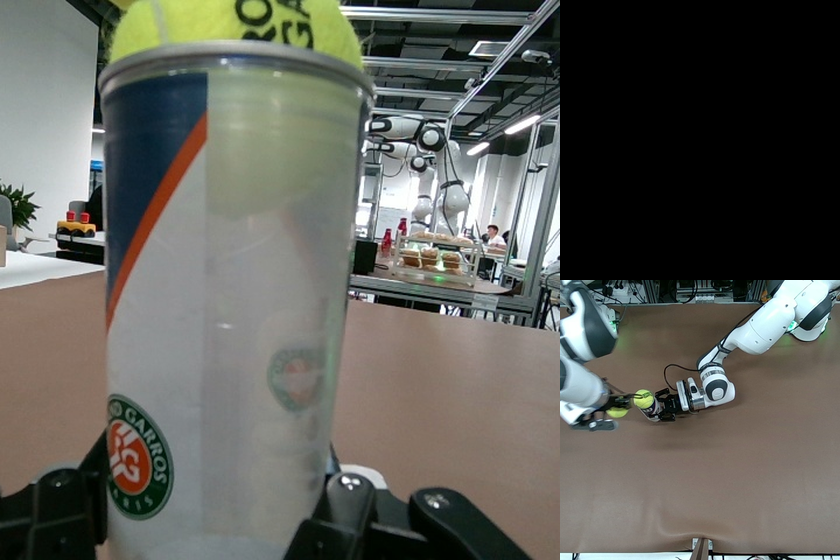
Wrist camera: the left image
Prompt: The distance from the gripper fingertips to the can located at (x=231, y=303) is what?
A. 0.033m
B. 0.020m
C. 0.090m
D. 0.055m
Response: C

